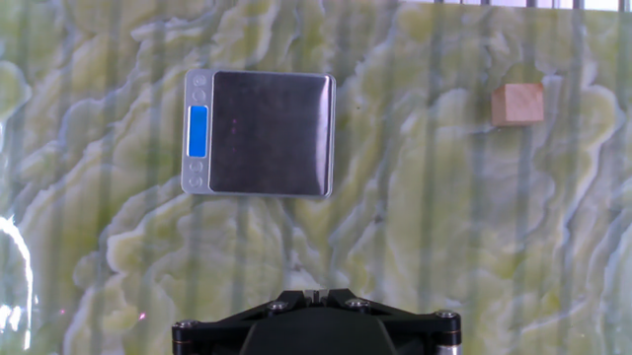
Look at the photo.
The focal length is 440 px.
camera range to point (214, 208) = 390 millimetres
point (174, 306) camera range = 390 millimetres
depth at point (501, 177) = 387 millimetres
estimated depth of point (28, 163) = 392 millimetres
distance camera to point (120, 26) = 392 millimetres
